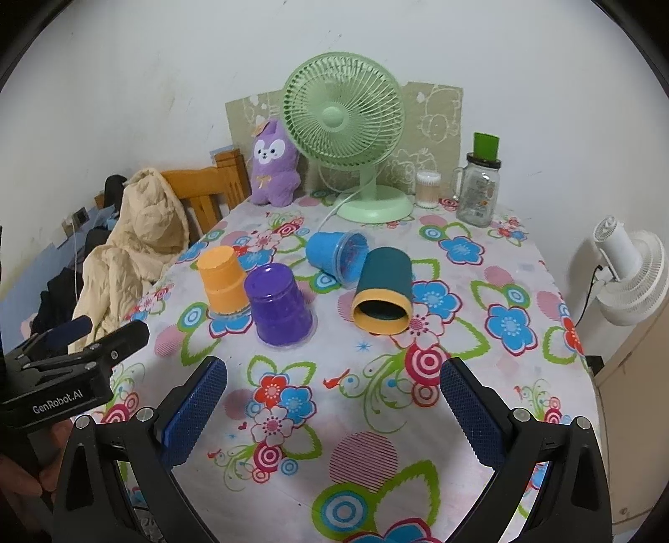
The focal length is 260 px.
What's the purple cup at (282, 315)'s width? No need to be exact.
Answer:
approx. 2 inches
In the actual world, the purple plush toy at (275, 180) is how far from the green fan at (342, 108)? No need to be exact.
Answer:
approx. 11 inches
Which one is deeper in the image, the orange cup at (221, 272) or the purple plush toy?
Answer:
the purple plush toy
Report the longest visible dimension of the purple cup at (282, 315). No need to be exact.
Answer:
approx. 4 inches
